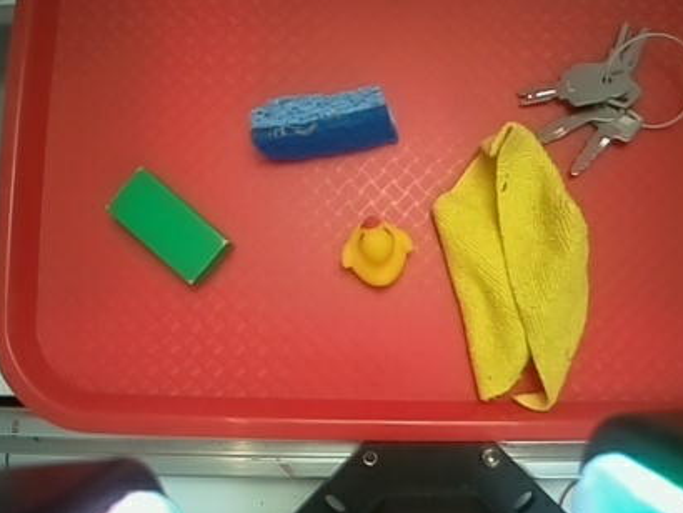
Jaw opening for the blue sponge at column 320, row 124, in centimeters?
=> 3.2 cm
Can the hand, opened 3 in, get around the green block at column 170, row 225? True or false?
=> true
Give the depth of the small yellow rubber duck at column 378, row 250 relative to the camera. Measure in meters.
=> 0.274 m
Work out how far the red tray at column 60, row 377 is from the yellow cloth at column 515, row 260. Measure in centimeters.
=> 24.6 cm
